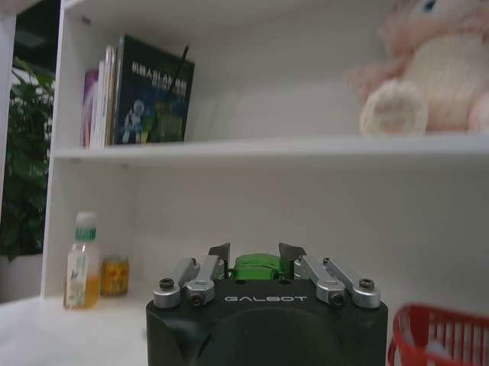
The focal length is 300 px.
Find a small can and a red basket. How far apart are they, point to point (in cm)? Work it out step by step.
Small can: at (114, 281), depth ≈ 70.1 cm
Red basket: at (462, 333), depth ≈ 44.0 cm
Gap across the image ≈ 62.6 cm
Depth gap = 70.1 - 44.0 = 26.1 cm
Straight-line distance = √(gap across the image² + depth gap²) = √(62.6² + 26.1²) = 67.8 cm
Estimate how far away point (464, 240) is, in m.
0.45
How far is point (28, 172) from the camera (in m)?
2.11
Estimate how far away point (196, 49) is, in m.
0.78
